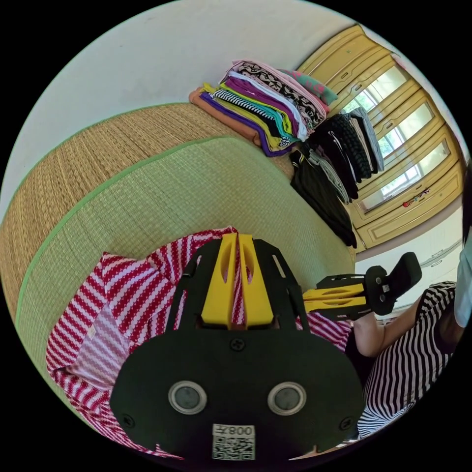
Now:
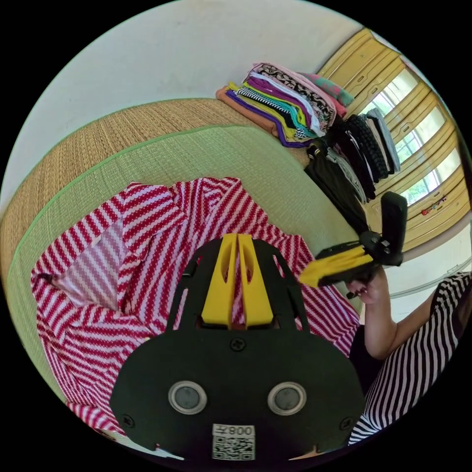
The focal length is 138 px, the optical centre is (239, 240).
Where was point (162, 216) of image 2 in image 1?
[152, 293]
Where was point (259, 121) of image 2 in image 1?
[240, 129]
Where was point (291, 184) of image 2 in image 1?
[281, 207]
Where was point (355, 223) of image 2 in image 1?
[342, 234]
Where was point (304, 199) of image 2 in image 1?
[294, 223]
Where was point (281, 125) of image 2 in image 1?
[264, 133]
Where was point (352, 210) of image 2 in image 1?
[339, 220]
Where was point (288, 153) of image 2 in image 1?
[273, 164]
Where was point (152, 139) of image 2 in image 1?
[116, 175]
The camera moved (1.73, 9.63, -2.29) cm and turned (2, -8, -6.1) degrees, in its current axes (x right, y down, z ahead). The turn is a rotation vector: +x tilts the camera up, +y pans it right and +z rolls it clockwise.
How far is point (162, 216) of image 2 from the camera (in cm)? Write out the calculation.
In image 1: (152, 293)
Lens distortion: too large to triangulate
Depth by eye ≈ 18.2 cm
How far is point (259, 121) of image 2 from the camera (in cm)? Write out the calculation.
In image 1: (240, 129)
Lens distortion: too large to triangulate
Depth by eye ≈ 41.1 cm
